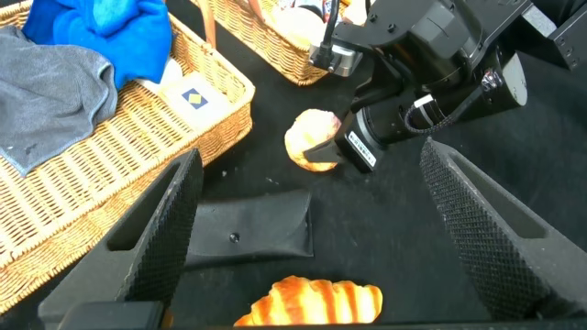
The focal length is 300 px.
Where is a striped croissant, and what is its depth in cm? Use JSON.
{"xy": [304, 302], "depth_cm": 25.8}
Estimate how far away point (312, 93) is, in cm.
44.5
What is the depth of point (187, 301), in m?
0.287
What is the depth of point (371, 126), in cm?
28.3
